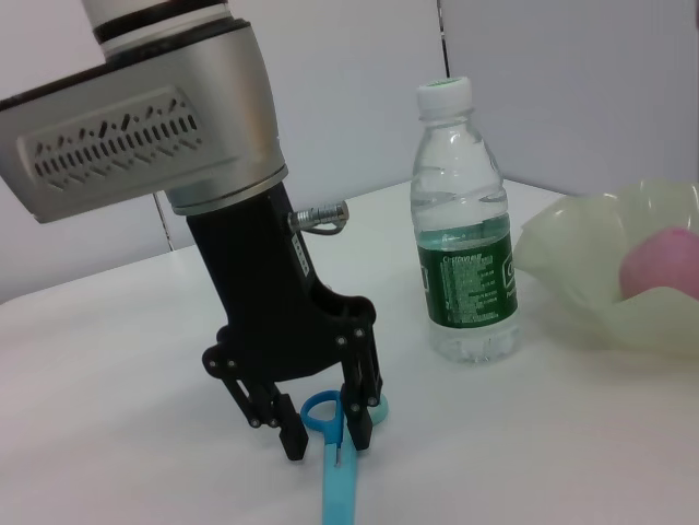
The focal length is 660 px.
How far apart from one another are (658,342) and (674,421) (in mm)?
59

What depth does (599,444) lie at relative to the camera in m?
0.343

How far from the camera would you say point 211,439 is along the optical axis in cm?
41.3

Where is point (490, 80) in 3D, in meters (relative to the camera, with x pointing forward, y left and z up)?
(0.796, -0.160, 0.219)

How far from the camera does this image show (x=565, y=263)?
48.3 cm

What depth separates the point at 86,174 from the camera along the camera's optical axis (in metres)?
0.257

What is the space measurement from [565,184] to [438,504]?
19.00 inches

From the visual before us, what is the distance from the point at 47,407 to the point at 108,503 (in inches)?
5.99

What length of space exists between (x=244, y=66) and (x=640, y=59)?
438mm

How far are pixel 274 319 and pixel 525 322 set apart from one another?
23.5 centimetres

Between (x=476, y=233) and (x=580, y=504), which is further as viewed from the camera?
(x=476, y=233)

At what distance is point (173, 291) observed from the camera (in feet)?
2.215

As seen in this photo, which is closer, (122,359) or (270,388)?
(270,388)

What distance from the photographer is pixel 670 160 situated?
570mm

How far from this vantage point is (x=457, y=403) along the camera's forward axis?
399 mm

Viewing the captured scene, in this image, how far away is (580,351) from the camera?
1.404 feet

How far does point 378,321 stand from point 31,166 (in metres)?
0.314

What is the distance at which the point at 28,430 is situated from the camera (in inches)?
18.32

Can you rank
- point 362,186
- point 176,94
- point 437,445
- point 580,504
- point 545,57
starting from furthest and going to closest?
point 362,186
point 545,57
point 437,445
point 580,504
point 176,94

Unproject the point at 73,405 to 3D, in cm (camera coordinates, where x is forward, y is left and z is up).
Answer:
(48.7, 20.6, -10.3)

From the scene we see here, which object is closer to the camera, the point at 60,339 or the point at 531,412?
the point at 531,412

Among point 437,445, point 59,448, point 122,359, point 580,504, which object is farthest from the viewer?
point 122,359

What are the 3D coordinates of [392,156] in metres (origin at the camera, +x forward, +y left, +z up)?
(0.894, -0.048, 0.145)
